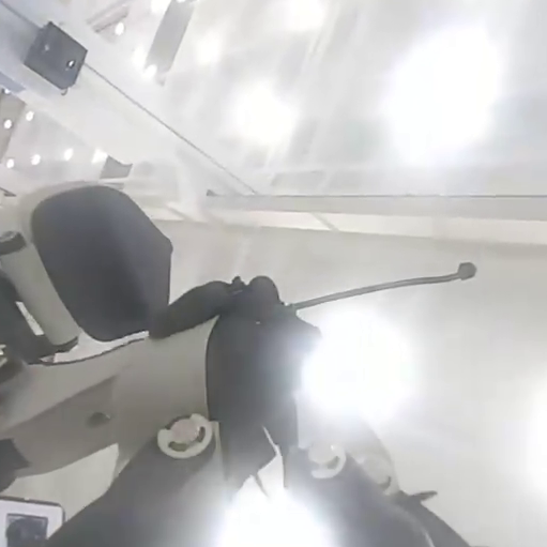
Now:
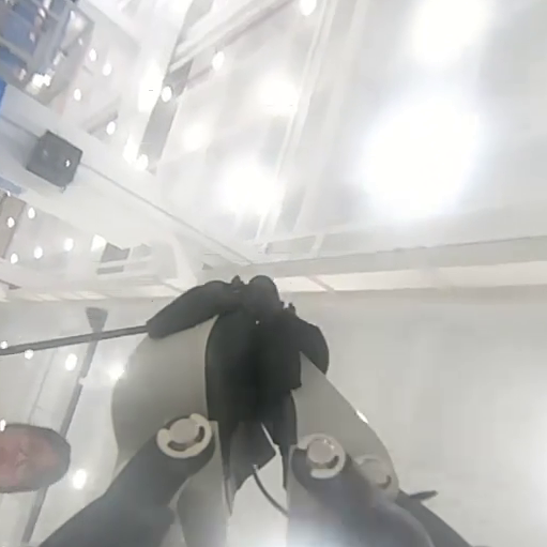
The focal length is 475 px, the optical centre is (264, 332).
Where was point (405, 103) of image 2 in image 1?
[438, 33]
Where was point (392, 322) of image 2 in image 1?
[393, 270]
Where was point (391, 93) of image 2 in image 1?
[425, 20]
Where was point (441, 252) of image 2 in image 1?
[453, 201]
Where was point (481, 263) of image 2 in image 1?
[492, 218]
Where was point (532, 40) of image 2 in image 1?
out of view
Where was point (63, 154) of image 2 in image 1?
[66, 52]
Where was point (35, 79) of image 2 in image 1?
out of view
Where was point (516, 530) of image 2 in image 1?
[484, 480]
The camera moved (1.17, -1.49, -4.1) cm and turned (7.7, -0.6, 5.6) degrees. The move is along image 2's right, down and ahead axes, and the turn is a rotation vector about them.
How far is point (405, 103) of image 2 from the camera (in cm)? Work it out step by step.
In image 1: (438, 33)
Lens distortion: small
Corrected for the turn = (438, 33) rotated by (-7.7, 0.6, -5.6) degrees = (406, 101)
Parallax in y = 101 - 103 = -2 px, too small to triangulate
Estimated depth ≈ 810.6 cm
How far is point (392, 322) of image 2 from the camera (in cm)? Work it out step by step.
In image 1: (393, 270)
Lens distortion: small
Corrected for the turn = (393, 270) rotated by (-7.7, 0.6, -5.6) degrees = (393, 322)
Parallax in x = 393 - 392 = 1 px, too small to triangulate
Estimated depth ≈ 722.8 cm
